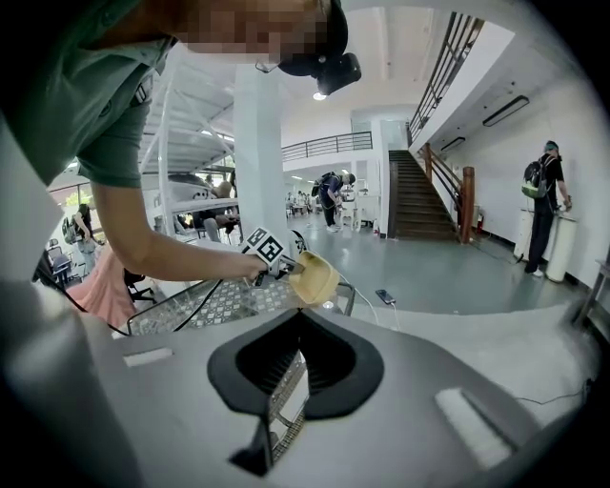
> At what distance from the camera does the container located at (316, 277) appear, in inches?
14.8 in
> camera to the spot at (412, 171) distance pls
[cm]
300.7 cm
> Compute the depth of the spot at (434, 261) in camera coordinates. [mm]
1217 mm
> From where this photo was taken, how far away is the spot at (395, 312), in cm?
73.0 cm
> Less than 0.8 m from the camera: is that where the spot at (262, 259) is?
yes
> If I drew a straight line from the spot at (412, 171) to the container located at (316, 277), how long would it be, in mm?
4293 mm
